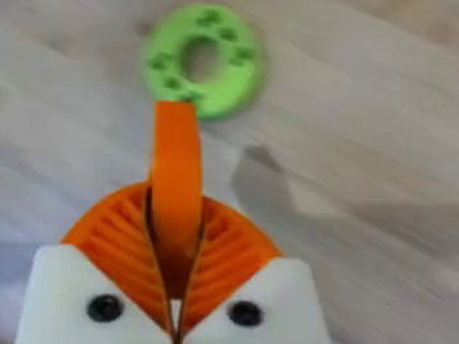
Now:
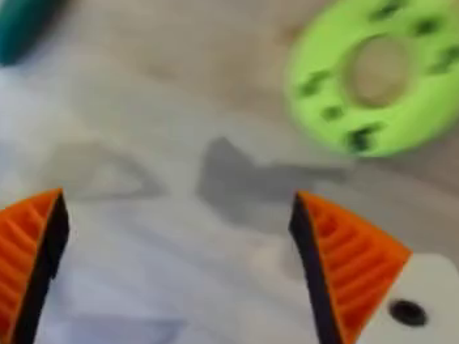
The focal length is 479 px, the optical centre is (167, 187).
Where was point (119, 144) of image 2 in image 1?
[8, 93]
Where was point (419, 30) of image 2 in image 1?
[224, 36]
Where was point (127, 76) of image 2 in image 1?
[26, 42]
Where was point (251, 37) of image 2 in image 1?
[123, 29]
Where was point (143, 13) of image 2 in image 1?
out of view
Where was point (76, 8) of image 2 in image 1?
out of view
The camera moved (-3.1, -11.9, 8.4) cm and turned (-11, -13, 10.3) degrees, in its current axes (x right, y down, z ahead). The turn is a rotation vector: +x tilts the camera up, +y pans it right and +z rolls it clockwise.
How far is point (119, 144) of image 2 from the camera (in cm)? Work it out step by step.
Same point in image 1: (8, 93)
Lens distortion: small
Without the rotation = (8, 93) rotated by (11, 13, -10.3) degrees = (95, 21)
Disparity in y = 21 - 144 = -123 px
Pixels from centre = 21 - 187 = -166 px
Depth = (focal length · move down - pixels from centre · move ahead) / disparity = (479 · (-11.9) - (-166) · 8.4) / (-123) = (-5700.1 - (-1394.4)) / (-123) = -4305.7 / (-123) = 35.0 cm
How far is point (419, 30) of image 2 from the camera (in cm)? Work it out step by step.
Same point in image 1: (224, 36)
Lens distortion: small
Without the rotation = (224, 36) rotated by (11, 13, -10.3) degrees = (308, -104)
Disparity in y = -104 - 30 = -134 px
Pixels from centre = -104 - 187 = -291 px
Depth = (focal length · move down - pixels from centre · move ahead) / disparity = (479 · (-11.9) - (-291) · 8.4) / (-134) = (-5700.1 - (-2444.4)) / (-134) = -3255.7 / (-134) = 24.3 cm
